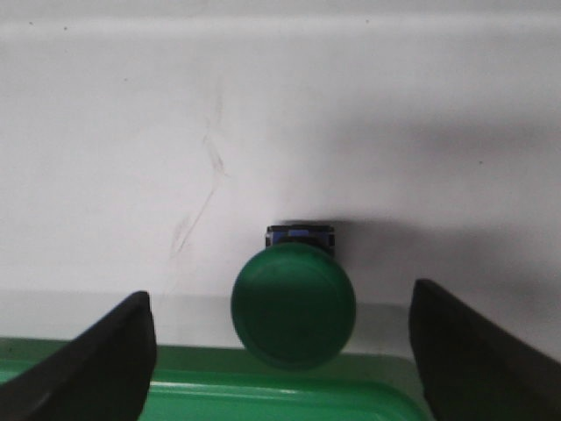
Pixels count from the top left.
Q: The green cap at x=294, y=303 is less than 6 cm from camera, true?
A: no
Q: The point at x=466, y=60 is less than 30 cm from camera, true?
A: yes
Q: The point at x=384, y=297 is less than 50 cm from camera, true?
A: yes
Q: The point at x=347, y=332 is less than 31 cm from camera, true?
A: yes
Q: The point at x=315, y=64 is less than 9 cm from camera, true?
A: no
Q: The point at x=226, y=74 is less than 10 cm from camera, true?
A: no
